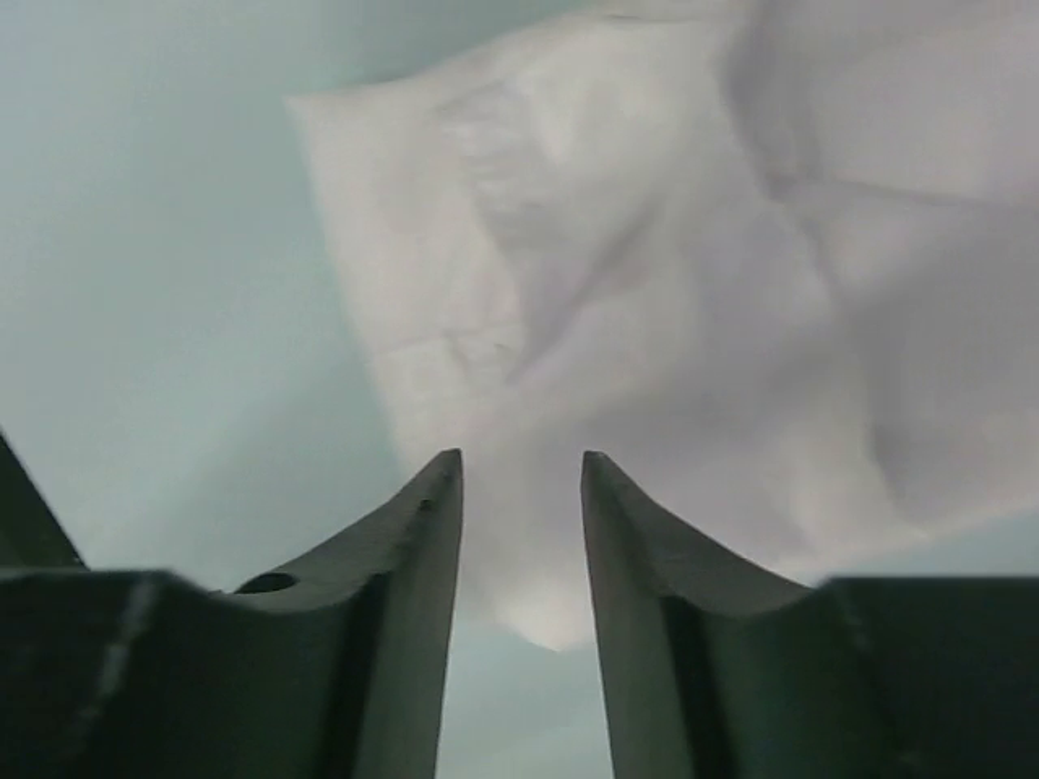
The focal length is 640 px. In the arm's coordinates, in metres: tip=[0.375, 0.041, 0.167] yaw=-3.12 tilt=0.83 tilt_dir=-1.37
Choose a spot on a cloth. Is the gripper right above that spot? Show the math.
Cloth: at (716, 244)
Where the gripper would land: (589, 395)
Error right in the image ~ 0.056 m
Error up in the image ~ 0.067 m
Image right, in the arm's axes = (cos(yaw), sin(yaw)) = (cos(-3.12), sin(-3.12)) = (-1.000, -0.022)
Image up, in the arm's axes = (-sin(yaw), cos(yaw)) = (0.022, -1.000)
Move = error right * image right + error up * image up = 0.056 * (-1.000, -0.022) + 0.067 * (0.022, -1.000) = (-0.055, -0.068) m
Goal = tip + move = (0.375, 0.041) + (-0.055, -0.068) = (0.320, -0.027) m
Distance to move = sqrt((-0.055)**2 + (-0.068)**2) = 0.087 m
Lined up (within 0.02 m)? 0.087 >= 0.02, so no
